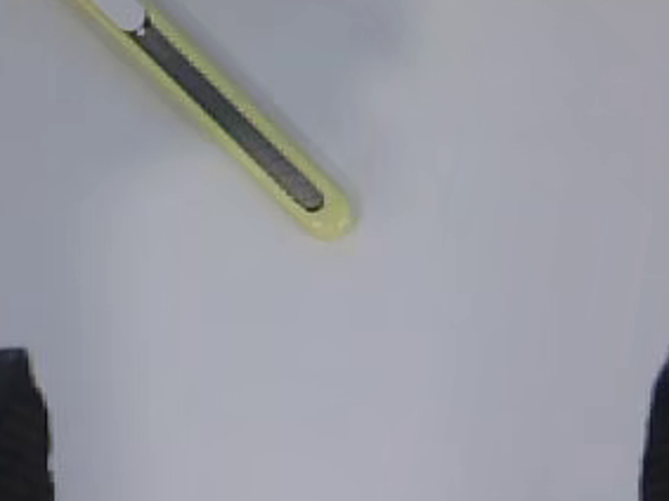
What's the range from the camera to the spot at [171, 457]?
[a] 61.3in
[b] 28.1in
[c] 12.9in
c
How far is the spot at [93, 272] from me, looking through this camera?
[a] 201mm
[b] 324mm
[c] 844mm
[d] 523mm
b
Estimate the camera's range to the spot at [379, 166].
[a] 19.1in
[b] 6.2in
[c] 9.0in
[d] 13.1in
d
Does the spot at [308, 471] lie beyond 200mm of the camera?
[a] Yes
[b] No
a
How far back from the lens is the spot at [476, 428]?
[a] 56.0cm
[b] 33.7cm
b
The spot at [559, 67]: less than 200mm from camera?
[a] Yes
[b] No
b
